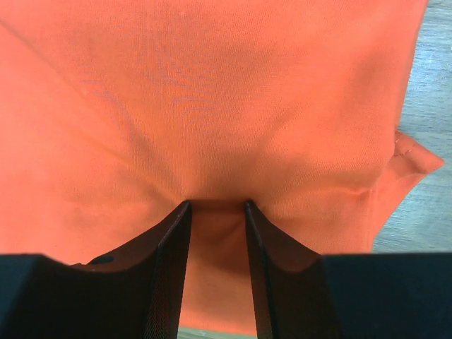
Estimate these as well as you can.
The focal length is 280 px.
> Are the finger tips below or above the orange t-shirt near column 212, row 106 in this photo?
below
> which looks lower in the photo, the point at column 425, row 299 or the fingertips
the point at column 425, row 299
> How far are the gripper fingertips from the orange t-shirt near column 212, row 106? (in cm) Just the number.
5.4
